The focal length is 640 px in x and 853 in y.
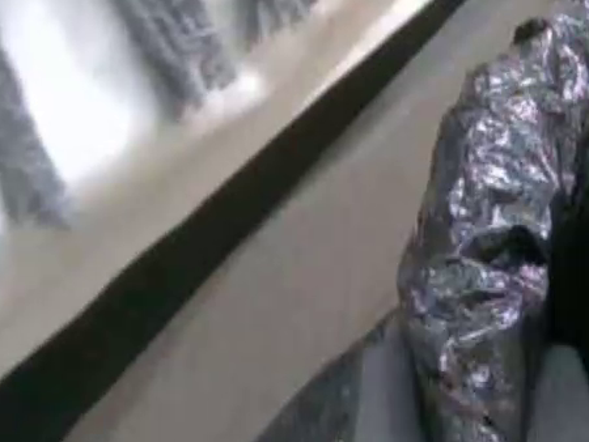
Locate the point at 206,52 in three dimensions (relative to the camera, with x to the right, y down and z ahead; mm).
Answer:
(-38, -56, 310)

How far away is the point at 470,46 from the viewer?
704mm

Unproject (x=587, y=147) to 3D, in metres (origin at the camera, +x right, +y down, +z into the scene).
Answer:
(0.064, -0.013, 0.135)

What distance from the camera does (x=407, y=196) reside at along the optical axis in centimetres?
66.8

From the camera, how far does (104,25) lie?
28.1 centimetres

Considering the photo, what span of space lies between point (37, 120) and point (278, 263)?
280 millimetres

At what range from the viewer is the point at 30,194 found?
25.4 cm

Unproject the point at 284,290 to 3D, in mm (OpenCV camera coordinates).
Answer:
(-7, 44, 540)

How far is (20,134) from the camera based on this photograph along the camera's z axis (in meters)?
0.251

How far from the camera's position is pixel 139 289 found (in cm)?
39.7

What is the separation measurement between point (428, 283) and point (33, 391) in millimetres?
289

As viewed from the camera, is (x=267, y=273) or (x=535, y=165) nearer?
(x=535, y=165)

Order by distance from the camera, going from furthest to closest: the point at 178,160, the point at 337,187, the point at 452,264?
the point at 337,187, the point at 178,160, the point at 452,264

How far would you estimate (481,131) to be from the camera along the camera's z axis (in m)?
0.127

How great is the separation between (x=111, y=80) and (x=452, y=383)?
216 mm

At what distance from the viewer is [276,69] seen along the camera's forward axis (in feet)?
1.191

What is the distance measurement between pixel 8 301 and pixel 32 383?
90mm

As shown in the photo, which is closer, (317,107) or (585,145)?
(585,145)

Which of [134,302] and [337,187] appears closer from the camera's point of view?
[134,302]

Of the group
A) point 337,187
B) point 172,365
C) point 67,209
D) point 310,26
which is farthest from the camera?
point 337,187

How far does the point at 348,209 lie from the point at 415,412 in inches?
18.70

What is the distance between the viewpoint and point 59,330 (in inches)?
13.74
